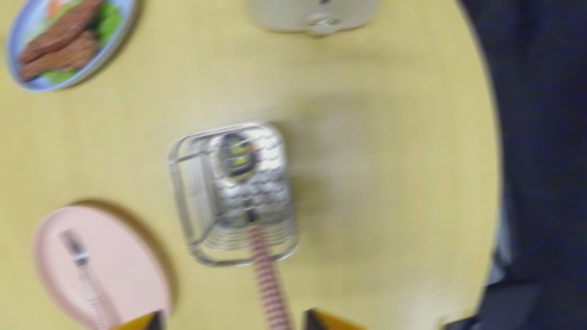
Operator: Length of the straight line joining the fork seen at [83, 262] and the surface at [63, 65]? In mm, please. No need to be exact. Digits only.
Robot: 269
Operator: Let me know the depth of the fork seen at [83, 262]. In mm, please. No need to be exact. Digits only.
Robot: 275
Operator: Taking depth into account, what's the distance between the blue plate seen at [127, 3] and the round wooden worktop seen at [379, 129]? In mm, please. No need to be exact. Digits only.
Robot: 307
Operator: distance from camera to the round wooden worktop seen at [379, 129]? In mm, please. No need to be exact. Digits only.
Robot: 280
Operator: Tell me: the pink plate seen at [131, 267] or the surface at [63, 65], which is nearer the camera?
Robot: surface at [63, 65]
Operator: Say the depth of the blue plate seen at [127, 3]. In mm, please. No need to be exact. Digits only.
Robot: 240
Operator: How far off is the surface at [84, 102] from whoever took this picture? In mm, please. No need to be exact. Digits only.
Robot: 267
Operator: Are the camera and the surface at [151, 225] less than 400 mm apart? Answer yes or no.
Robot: Yes
